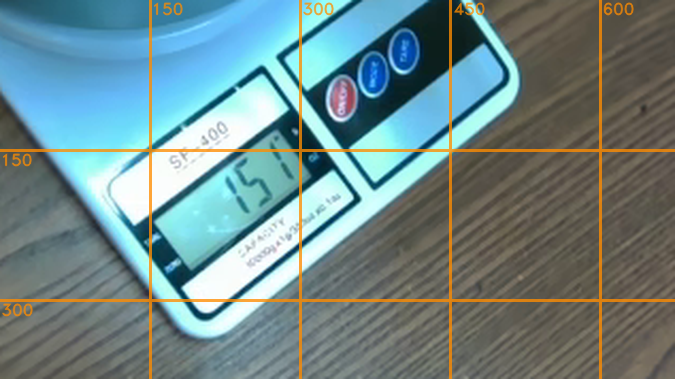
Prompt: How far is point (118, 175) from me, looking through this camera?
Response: I'd estimate 21.3 centimetres.

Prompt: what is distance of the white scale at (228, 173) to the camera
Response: Approximately 22.4 centimetres.

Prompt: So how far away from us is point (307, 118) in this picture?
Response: 23.6 centimetres.

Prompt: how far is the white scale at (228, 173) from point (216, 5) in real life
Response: Approximately 5.9 centimetres.

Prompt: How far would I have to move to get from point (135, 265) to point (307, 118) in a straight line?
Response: About 7.5 centimetres.

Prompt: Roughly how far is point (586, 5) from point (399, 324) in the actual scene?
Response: Straight line: 14.9 centimetres.

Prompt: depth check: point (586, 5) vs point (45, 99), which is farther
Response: That's point (586, 5).

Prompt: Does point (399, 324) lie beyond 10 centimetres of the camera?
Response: yes

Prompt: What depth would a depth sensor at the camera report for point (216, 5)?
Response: Approximately 18.4 centimetres.

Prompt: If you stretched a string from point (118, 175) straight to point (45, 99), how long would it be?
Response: That's roughly 3.4 centimetres.

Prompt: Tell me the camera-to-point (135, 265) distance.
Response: 21.1 centimetres, roughly.

